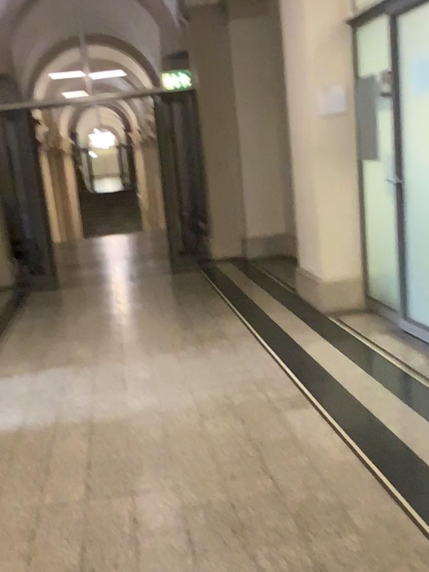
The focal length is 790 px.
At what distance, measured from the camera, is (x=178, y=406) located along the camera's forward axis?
14.6 feet

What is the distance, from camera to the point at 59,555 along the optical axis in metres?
2.84

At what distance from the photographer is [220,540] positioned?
2857 millimetres

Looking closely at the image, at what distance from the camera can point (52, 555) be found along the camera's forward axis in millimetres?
2843

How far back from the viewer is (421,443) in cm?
359

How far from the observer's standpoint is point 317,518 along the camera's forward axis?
297 centimetres

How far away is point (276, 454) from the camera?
3.64 meters

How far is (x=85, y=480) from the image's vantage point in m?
3.53

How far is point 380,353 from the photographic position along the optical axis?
5.03 metres
